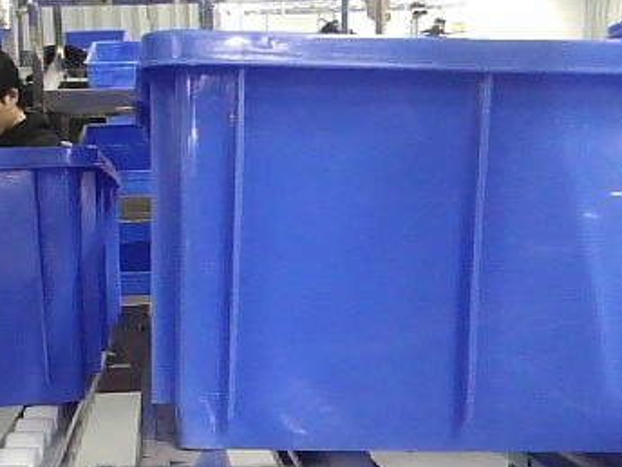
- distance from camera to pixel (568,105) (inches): 15.3
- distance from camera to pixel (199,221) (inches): 14.2
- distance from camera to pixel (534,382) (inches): 16.0
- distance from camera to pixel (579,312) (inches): 16.0
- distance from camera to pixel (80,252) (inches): 23.1
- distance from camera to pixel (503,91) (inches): 15.0
